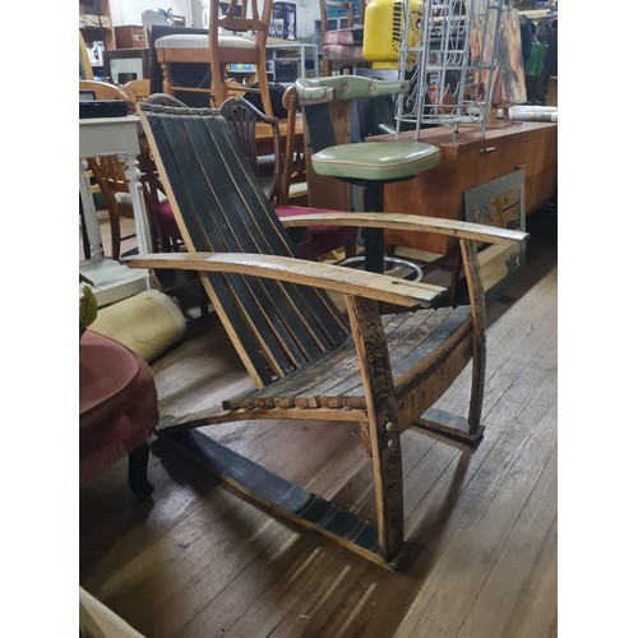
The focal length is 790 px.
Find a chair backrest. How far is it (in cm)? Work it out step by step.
Location: (239, 227)
Edge pixels: (167, 107), (303, 365)
Apparent span = √((303 − 167)² + (365 − 107)²) = 292 px
True span ≈ 70.5 cm
Distance = focal length × true span ÷ apparent span = 790 × 70.5 ÷ 292 = 190.7 cm
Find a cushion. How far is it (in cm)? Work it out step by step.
Location: (375, 160)
Edge pixels: (313, 162), (439, 157)
Apparent span = √((439 − 313)² + (162 − 157)²) = 126 px
True span ≈ 35.0 cm
Distance = focal length × true span ÷ apparent span = 790 × 35.0 ÷ 126 = 219.4 cm
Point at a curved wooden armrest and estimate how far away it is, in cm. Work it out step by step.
Location: (299, 273)
Edge pixels: (125, 258), (444, 291)
Apparent span = √((444 − 125)² + (291 − 258)²) = 321 px
True span ≈ 59.7 cm
Distance = focal length × true span ÷ apparent span = 790 × 59.7 ÷ 321 = 146.9 cm
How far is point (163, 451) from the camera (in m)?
1.94
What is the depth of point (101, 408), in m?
1.54
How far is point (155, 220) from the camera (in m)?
2.60
